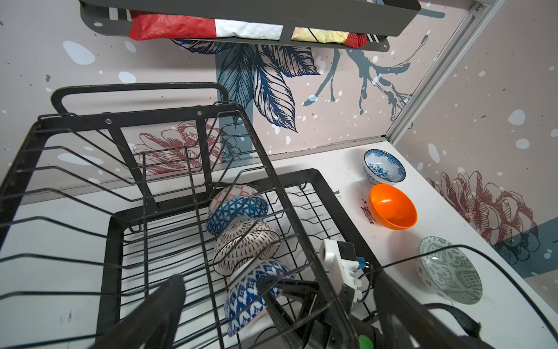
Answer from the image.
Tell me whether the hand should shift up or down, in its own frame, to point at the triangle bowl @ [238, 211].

down

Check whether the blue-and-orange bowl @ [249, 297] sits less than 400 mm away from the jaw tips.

Yes.

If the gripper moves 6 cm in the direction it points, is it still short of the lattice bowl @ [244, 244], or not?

Yes.

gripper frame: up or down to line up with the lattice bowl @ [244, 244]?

down

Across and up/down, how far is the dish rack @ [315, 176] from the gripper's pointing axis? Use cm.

right by 9 and down by 14

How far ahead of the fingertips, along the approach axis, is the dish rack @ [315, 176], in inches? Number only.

14

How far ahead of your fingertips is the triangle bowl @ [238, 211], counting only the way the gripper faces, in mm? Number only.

193

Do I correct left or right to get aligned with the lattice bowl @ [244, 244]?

left

